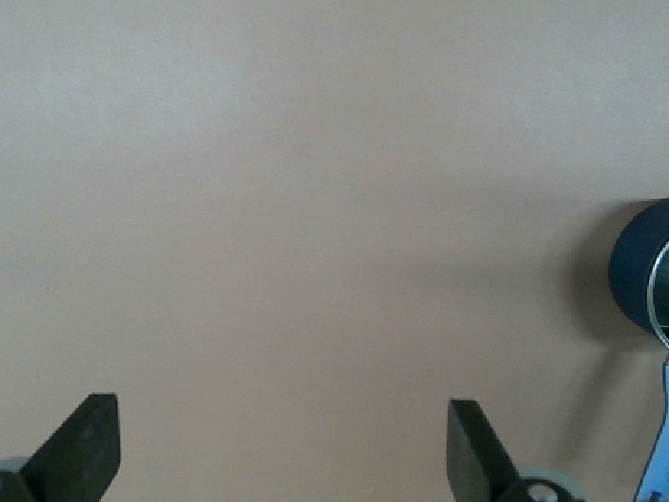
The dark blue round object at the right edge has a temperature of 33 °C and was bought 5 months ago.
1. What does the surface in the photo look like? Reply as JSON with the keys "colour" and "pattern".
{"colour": "beige-grey", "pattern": "plain"}
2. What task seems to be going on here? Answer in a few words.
Reaching to pick something up
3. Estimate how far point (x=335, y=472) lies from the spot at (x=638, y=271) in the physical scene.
approx. 40.7 centimetres
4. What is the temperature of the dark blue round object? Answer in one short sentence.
The dark blue round object is at 33 °C.
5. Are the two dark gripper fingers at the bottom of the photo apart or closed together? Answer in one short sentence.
The gripper fingers are apart.
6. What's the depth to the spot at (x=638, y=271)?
approx. 57.5 centimetres
